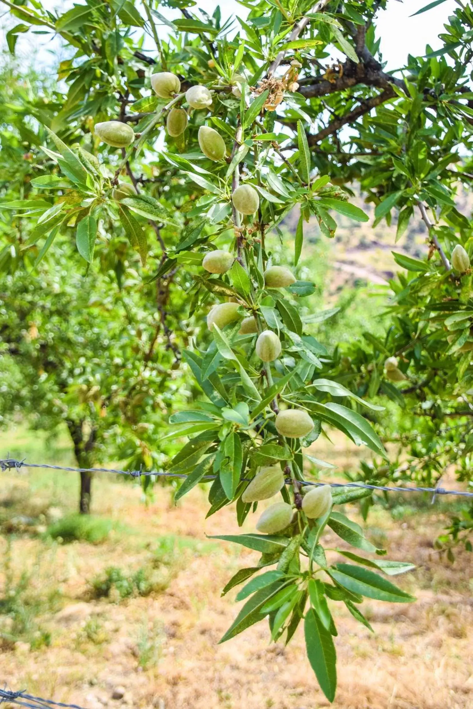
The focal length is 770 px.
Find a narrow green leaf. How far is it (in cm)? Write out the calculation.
Pixel: (321, 654)
Edge pixels: (310, 608), (332, 700)
Size in the image = √((332 - 310)² + (700 - 608)²) = 95 px
Actual size ≈ 6.8 cm
Distance = focal length · actual size / size in the image = 770 · 6.8 / 95 = 55.1 cm
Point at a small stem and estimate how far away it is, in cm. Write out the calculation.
Pixel: (433, 234)
Edge pixels: (418, 200), (449, 270)
Size in the image = √((449 - 418)² + (270 - 200)²) = 77 px
Actual size ≈ 9.6 cm
Distance = focal length · actual size / size in the image = 770 · 9.6 / 77 = 96.0 cm
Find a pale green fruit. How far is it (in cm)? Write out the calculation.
Pixel: (264, 484)
Edge pixels: (243, 501), (281, 470)
Size in the image = √((281 - 243)² + (501 - 470)²) = 49 px
Actual size ≈ 3.9 cm
Distance = focal length · actual size / size in the image = 770 · 3.9 / 49 = 61.3 cm
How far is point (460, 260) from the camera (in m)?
0.903
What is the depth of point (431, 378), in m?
1.236
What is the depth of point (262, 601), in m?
0.581
